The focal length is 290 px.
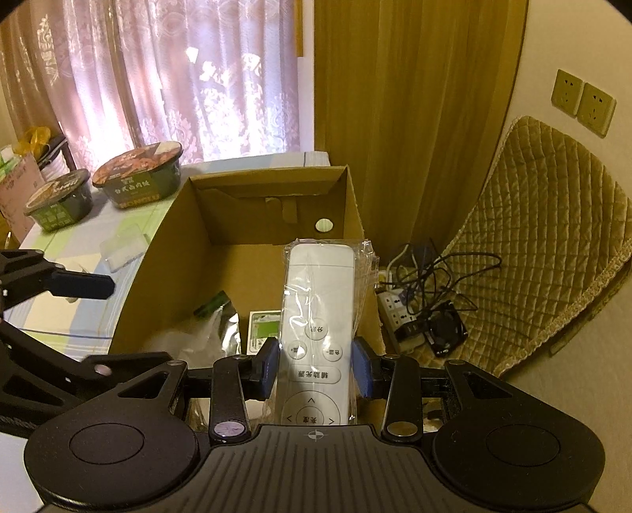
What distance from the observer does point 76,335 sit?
33.2 cm

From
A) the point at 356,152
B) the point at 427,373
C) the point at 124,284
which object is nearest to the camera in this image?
the point at 427,373

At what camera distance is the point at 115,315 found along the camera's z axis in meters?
0.359

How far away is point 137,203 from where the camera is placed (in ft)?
1.695

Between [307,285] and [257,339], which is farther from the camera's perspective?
[257,339]

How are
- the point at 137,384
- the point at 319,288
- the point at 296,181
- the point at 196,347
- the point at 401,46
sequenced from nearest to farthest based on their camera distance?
the point at 137,384, the point at 319,288, the point at 196,347, the point at 296,181, the point at 401,46

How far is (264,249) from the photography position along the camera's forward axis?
0.435 metres

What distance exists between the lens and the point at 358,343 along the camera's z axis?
0.127 meters

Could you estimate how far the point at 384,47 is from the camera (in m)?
0.458

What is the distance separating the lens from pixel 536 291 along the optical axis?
1.536ft

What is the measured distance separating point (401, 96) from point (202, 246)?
1.695 feet

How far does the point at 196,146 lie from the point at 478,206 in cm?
139.4

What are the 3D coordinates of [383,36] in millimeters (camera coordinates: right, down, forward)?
(137, -475, 440)

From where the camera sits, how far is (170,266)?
305mm

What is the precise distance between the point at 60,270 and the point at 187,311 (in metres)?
0.203

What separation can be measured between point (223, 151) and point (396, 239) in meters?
1.092

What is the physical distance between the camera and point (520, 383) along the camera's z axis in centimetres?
60.5

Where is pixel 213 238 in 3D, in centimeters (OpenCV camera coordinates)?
(-15.4, -5.4, 42.9)

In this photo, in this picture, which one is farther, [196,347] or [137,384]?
[196,347]

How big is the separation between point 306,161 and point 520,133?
491 millimetres

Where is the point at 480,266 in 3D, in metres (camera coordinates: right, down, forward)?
(0.419, -0.018, 0.669)

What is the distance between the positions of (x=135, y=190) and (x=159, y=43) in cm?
107.1

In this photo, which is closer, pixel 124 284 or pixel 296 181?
pixel 296 181
